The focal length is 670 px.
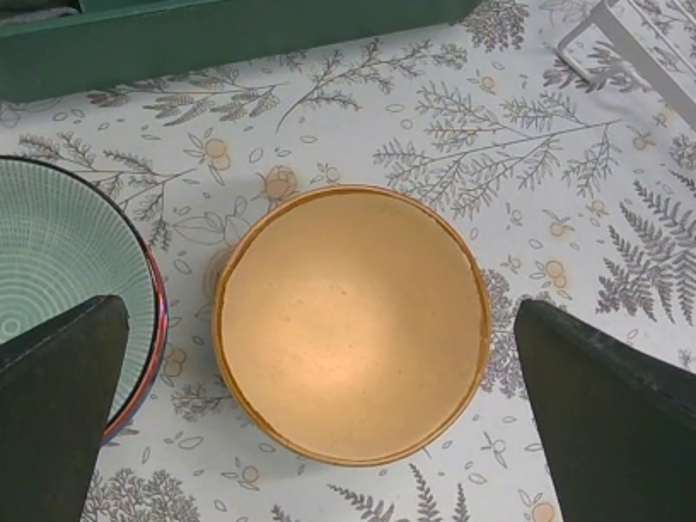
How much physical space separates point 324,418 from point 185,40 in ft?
0.60

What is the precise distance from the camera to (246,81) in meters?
0.36

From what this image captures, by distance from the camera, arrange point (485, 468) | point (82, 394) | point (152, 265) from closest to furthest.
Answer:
point (82, 394) → point (152, 265) → point (485, 468)

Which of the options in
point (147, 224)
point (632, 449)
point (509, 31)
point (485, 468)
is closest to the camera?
point (632, 449)

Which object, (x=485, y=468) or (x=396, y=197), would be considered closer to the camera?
(x=396, y=197)

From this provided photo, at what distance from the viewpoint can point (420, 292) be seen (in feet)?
0.97

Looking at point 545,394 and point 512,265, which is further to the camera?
point 512,265

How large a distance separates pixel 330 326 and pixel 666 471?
0.769 feet

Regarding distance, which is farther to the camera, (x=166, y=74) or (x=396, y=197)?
(x=166, y=74)

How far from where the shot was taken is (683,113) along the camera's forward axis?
378mm

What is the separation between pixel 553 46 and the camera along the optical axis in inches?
16.51

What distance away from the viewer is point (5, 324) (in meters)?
0.27

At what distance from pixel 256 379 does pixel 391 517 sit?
0.11 metres

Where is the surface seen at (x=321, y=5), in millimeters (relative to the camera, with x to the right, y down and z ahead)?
(-13, -121, 313)

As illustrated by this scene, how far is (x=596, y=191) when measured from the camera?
1.332 ft

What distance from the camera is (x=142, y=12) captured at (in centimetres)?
26.3

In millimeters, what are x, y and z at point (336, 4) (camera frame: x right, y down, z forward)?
(-5, -124, 317)

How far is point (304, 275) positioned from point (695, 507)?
0.24m

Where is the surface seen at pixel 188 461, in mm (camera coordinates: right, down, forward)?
(-75, 93, 313)

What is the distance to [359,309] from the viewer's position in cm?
32.2

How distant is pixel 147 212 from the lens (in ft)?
1.08

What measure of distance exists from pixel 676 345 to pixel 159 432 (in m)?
0.30

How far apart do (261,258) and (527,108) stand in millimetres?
214
